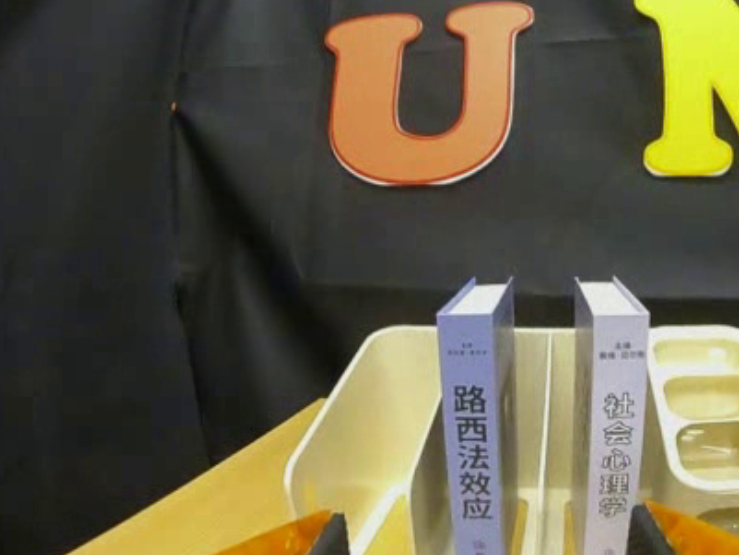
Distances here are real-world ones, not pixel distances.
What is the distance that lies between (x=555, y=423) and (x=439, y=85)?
0.52 meters

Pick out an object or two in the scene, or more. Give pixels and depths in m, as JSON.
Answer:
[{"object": "white bookshelf", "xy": [358, 432], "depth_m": 0.448}, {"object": "small compartment box", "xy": [732, 432], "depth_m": 0.312}]

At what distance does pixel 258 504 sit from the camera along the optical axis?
506mm

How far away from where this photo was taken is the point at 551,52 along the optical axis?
0.67 m

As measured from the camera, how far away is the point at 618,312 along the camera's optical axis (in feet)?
0.97

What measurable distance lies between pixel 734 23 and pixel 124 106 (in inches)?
34.46

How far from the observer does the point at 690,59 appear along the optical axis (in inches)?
22.89

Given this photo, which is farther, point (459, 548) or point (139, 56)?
point (139, 56)

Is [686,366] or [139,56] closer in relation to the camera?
[686,366]

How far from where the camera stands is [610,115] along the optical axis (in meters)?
0.64

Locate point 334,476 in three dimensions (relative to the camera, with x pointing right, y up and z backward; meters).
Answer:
(-0.030, -0.160, -0.397)

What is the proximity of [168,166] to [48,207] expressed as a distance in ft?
0.73

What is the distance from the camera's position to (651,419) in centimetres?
35.5

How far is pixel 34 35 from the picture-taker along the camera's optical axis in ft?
2.28

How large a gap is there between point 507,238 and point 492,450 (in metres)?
0.43

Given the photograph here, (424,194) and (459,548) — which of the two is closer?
(459,548)

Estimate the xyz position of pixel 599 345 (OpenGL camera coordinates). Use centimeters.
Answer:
(12.3, -4.3, -29.6)

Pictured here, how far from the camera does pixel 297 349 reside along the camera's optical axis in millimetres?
883
